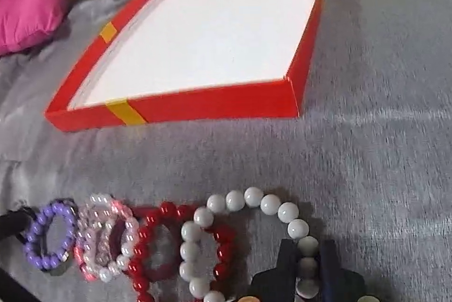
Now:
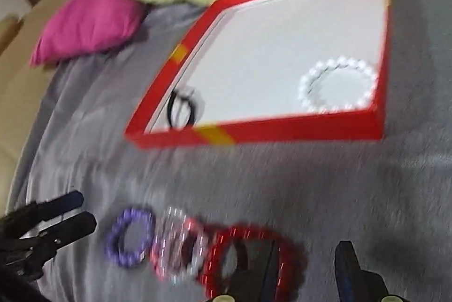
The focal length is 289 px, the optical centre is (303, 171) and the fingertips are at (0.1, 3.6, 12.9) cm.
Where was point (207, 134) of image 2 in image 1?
[132, 110]
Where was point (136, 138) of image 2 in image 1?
[58, 115]
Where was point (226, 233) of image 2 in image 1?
[157, 215]
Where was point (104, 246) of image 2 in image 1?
[26, 251]
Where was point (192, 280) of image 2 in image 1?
[122, 275]
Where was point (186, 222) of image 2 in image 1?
[111, 209]
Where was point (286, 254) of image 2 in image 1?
[221, 231]
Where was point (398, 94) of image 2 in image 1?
[327, 61]
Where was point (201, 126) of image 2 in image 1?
[126, 101]
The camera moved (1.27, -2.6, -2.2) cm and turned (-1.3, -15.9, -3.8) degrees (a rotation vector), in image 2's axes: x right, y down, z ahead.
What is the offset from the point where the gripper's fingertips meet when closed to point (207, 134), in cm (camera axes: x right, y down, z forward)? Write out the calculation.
In image 1: (132, 110)
Lens distortion: too large to triangulate
Depth by eye ≈ 23.1 cm
Right of the camera ≈ -8.1 cm
Down from the camera ≈ -3.1 cm
Offset = (right, down, depth) − fingertips = (-8.1, -3.1, 23.1) − (0.1, 3.6, 12.9) = (-8.2, -6.7, 10.2) cm
Would closing now pinch that exact spot? no
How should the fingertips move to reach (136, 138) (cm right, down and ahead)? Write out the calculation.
In image 1: (58, 115)
Lens distortion: too large to triangulate
Depth by eye ≈ 27.4 cm
Right of the camera ≈ -18.1 cm
Down from the camera ≈ -3.7 cm
Offset = (right, down, depth) − fingertips = (-18.1, -3.7, 27.4) − (0.1, 3.6, 12.9) = (-18.2, -7.3, 14.5) cm
Would closing now pinch that exact spot? no
